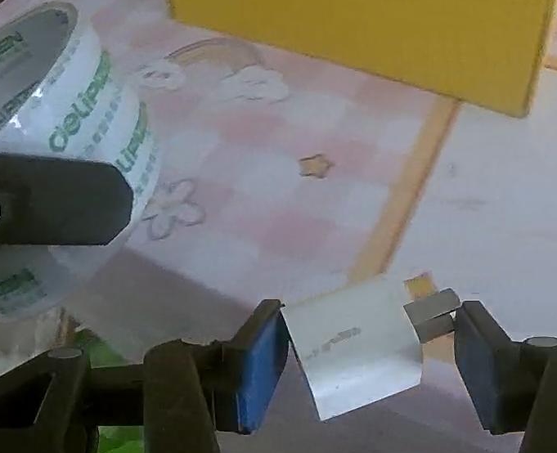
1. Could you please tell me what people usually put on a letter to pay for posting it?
A postage stamp
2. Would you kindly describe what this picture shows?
A gripper's dark jaws are around a small white and silver object above a pale pink and white surface decorated with a rainbow, a flower and a star, with a white roll with green lettering on the left and a yellow object at the top.
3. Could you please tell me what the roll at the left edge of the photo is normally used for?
It looks like a roll of tape, which is normally used for sticking or sealing things such as parcels.
4. Find the distance between the spot at pixel (154, 378) and the camera. Measure in centimetres.
8.8
5. How much farther from the viewer is the spot at pixel (145, 264) than the spot at pixel (136, 195) in centimetres?
14.1
6. What's the depth of the spot at pixel (263, 239) in this frame in centimetres?
28.6
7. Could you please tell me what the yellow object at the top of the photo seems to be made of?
Possibly cardboard or plastic
8. Along the viewing direction, how far away is the spot at (360, 350) in centimetres?
12.4
